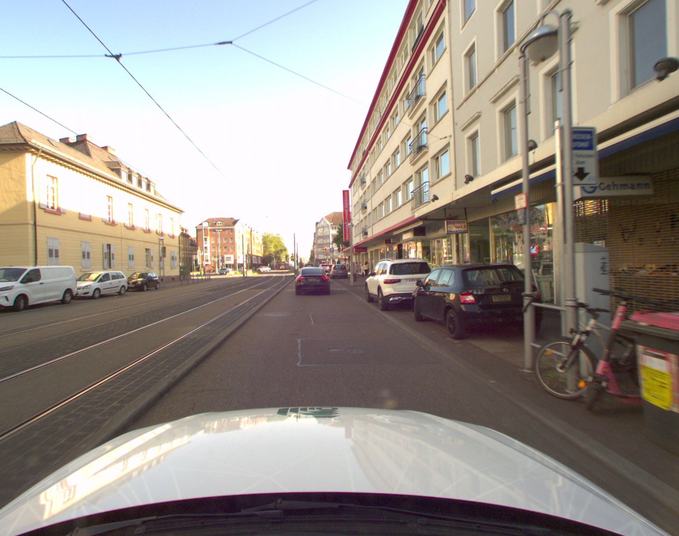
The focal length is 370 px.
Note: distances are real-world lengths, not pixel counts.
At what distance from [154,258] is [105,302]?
2196cm

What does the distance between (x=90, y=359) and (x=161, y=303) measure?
388 inches

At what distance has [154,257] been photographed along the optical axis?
3799 centimetres

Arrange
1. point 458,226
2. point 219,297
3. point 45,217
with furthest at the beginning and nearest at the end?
point 45,217
point 219,297
point 458,226

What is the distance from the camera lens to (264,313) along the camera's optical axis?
11781mm

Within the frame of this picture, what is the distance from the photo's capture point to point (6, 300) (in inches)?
552

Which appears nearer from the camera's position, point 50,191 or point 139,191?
point 50,191

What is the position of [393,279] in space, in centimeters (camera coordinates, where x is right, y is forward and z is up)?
(162, 1185, -36)

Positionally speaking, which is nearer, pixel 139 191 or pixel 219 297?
pixel 219 297

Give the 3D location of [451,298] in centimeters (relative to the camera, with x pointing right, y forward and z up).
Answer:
(210, 739, -58)

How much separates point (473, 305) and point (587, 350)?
2.96 m

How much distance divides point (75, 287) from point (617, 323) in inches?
877

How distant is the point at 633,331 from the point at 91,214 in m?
32.1

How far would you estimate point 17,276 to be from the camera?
52.2ft

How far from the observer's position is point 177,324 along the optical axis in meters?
9.08

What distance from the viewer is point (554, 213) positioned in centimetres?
1037

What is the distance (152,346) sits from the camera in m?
6.60

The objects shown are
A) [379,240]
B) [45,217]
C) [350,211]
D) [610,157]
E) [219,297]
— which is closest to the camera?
[610,157]

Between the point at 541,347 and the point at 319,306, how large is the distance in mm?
9641

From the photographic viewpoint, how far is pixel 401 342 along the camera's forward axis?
7.32m

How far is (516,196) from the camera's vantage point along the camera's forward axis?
17.6 ft

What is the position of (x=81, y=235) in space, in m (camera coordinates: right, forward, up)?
(-18.85, 25.35, 2.33)

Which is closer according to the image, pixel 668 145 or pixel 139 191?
pixel 668 145
